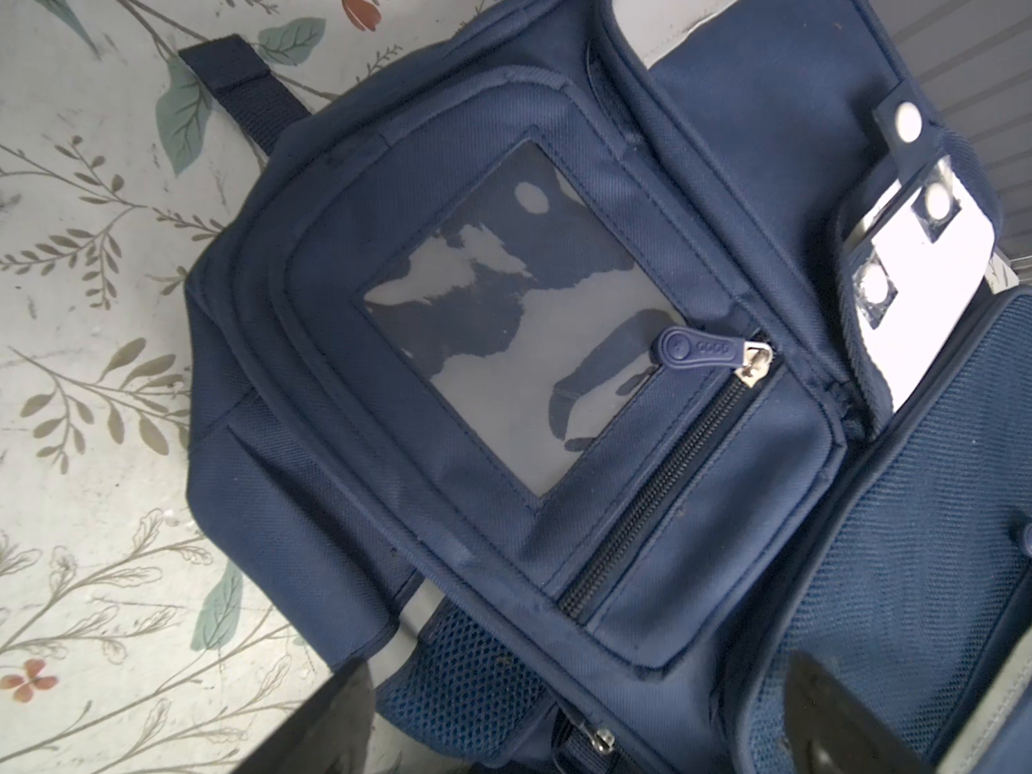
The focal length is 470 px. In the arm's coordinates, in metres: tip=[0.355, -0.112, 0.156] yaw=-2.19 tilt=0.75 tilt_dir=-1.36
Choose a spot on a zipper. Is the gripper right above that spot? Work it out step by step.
Zipper: pixel (683, 347)
Going straight down, the gripper lands at: (461, 595)
Gap right in the image ~ 0.063 m
Gap up in the image ~ 0.075 m
Image right, in the arm's axes = (cos(yaw), sin(yaw)) = (cos(-2.19), sin(-2.19)) = (-0.580, -0.814)
Image up, in the arm's axes = (-sin(yaw), cos(yaw)) = (0.814, -0.580)
Move = gap right * image right + gap up * image up = 0.063 * (-0.580, -0.814) + 0.075 * (0.814, -0.580) = (0.025, -0.095) m
Goal = tip + move = (0.355, -0.112) + (0.025, -0.095) = (0.380, -0.207) m
Length of the move = sqrt(0.025**2 + (-0.095)**2) = 0.098 m
Lined up (within 0.02 m)? 0.098 >= 0.02, so no
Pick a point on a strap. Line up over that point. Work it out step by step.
Strap: pixel (236, 76)
Going straight down, the gripper lands at: (461, 595)
Gap right in the image ~ -0.069 m
Gap up in the image ~ 0.177 m
Image right, in the arm's axes = (cos(yaw), sin(yaw)) = (cos(-2.19), sin(-2.19)) = (-0.580, -0.814)
Image up, in the arm's axes = (-sin(yaw), cos(yaw)) = (0.814, -0.580)
Move = gap right * image right + gap up * image up = -0.069 * (-0.580, -0.814) + 0.177 * (0.814, -0.580) = (0.184, -0.046) m
Goal = tip + move = (0.355, -0.112) + (0.184, -0.046) = (0.539, -0.158) m
Length of the move = sqrt(0.184**2 + (-0.046)**2) = 0.190 m
Lined up to begin with (within 0.02 m)? 0.190 >= 0.02, so no
